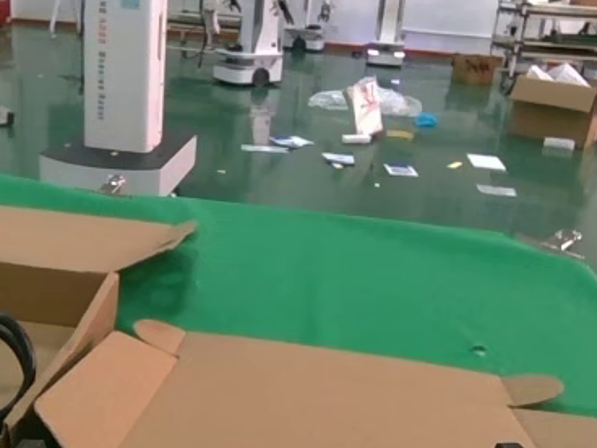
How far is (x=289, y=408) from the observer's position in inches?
16.07

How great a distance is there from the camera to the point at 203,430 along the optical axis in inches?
14.13

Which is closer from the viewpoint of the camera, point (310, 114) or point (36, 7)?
point (310, 114)

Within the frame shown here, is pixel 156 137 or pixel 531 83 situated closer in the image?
pixel 156 137

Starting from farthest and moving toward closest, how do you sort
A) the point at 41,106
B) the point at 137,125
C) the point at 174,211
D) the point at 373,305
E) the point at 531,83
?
1. the point at 531,83
2. the point at 41,106
3. the point at 137,125
4. the point at 174,211
5. the point at 373,305

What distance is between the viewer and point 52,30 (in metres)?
6.839

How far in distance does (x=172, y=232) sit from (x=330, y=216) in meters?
0.229

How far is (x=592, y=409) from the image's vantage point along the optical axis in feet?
1.607

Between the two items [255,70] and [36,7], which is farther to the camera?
[36,7]

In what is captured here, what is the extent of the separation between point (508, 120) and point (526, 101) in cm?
39.2

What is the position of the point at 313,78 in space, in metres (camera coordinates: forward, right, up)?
(6.191, 0.140, 1.414)

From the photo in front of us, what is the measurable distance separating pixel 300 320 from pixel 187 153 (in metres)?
2.432

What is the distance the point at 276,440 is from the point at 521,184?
3715 millimetres

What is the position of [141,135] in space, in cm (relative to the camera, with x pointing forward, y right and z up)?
(259.6, -65.5, 37.0)

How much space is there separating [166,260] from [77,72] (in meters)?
5.487

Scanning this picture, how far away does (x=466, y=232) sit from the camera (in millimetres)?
792

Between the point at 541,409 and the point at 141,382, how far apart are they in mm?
285

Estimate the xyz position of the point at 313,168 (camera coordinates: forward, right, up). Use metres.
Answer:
(3.689, 0.081, 0.324)

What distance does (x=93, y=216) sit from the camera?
2.274 ft

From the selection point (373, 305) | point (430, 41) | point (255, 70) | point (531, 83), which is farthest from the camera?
point (430, 41)

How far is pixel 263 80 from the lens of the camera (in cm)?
566.0

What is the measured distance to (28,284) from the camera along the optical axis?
48.8 centimetres

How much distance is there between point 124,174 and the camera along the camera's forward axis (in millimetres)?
2402
